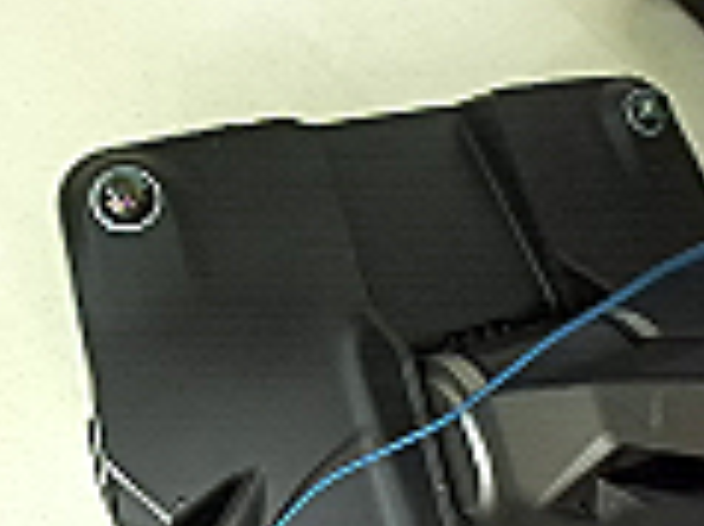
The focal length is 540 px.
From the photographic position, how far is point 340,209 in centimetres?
45.8

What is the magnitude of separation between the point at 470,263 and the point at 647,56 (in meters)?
0.78

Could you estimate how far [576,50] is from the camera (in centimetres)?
98.3

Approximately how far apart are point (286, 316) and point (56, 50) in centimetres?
58.1

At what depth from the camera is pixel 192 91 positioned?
0.76 meters

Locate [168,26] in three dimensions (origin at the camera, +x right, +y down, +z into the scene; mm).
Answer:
(-263, -340, 766)

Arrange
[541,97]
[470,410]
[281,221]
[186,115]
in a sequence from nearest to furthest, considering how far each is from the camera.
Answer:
[470,410] < [281,221] < [541,97] < [186,115]

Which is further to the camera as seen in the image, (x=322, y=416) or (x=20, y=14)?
(x=20, y=14)

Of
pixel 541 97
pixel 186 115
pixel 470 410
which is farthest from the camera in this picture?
pixel 186 115

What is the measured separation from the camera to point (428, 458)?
37.1 centimetres

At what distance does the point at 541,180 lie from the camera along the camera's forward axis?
0.53 metres

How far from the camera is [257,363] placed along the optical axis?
1.337 feet

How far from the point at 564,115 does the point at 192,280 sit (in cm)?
41.5

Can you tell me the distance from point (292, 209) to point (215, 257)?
7.5cm

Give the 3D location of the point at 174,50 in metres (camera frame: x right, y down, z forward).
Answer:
(-0.251, -0.301, 0.755)

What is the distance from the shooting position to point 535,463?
309 millimetres

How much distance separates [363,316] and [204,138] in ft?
0.67

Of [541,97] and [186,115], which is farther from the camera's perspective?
[186,115]

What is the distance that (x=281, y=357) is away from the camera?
0.41m

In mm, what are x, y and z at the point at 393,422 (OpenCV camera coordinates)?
(30, 115, 386)

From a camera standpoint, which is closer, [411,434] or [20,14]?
[411,434]

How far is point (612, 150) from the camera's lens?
0.56 meters

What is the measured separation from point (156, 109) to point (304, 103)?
219 mm
